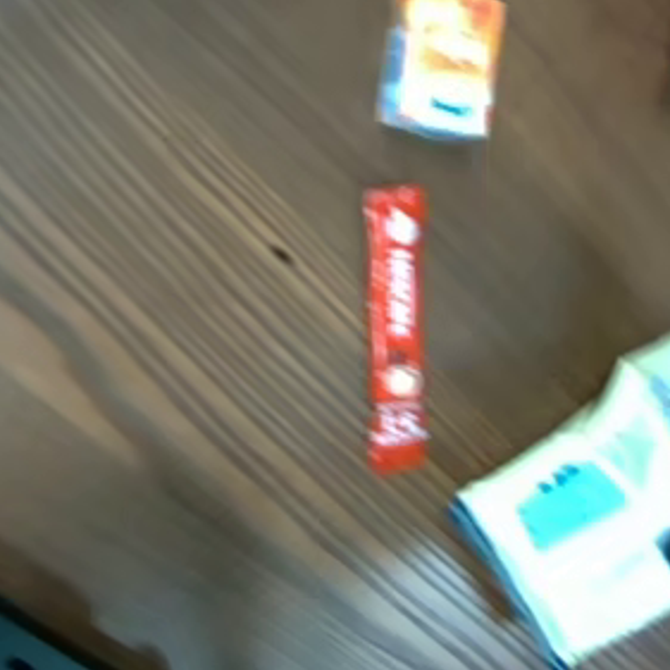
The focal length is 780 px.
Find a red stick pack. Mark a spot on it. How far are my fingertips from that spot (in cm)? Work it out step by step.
Where the fingertips would meet: pixel (312, 540), depth ≈ 9.5 cm
Red stick pack: pixel (396, 203), depth ≈ 41.3 cm
Ahead = object depth - fingertip depth = 41.3 - 9.5 = 31.8 cm
Right of the fingertips ≈ 4.2 cm
Down from the fingertips ≈ -6.7 cm
Distance = √(ahead² + right² + down²) = √(31.8² + 4.2² + (-6.7)²) = 32.8 cm
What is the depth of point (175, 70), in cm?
37.6
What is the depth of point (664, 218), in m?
0.492
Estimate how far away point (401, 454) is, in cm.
43.3
